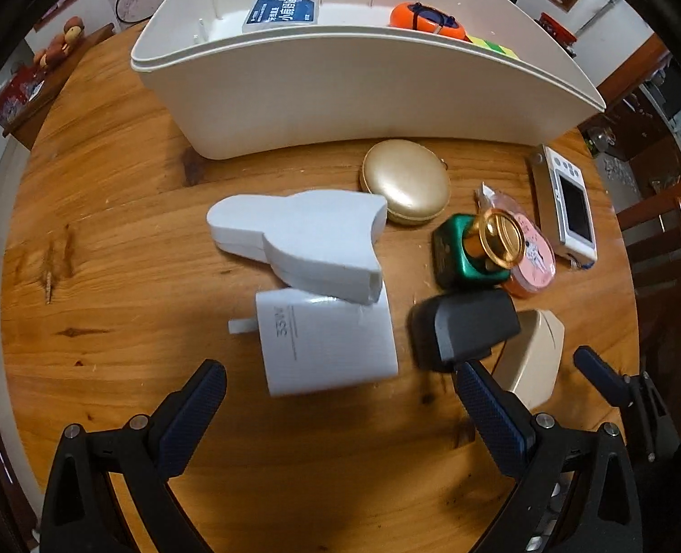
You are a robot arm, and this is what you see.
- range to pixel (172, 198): 14 centimetres.
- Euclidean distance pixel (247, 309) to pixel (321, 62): 12 centimetres.
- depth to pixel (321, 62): 9 centimetres.
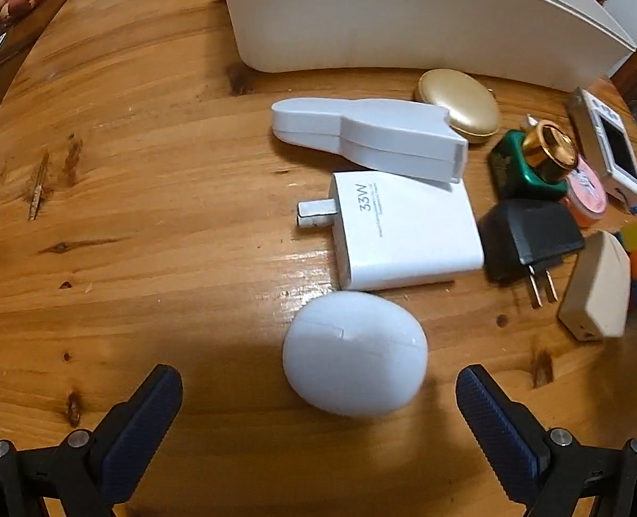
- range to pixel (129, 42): 18 centimetres.
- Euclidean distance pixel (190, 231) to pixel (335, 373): 9 centimetres.
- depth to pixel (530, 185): 13 centimetres.
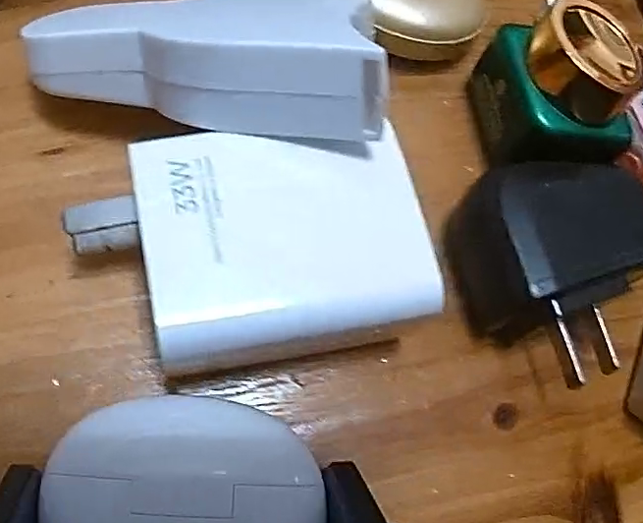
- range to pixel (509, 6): 19 centimetres.
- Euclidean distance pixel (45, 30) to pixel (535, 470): 15 centimetres.
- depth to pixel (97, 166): 14 centimetres.
